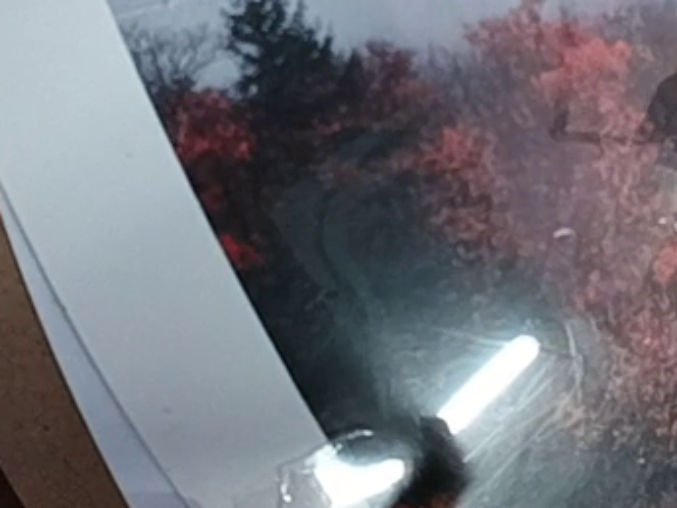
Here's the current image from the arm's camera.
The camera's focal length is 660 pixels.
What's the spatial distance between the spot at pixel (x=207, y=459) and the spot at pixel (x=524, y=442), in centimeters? About 5.9 centimeters.
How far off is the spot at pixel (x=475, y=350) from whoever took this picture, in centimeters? About 11.6 centimeters.
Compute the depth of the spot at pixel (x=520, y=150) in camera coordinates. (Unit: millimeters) About 116 millimeters.
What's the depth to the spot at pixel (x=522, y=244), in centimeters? About 11.7 centimeters.
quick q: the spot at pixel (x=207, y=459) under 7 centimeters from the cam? No.
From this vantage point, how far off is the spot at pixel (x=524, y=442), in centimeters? About 12.0 centimeters.
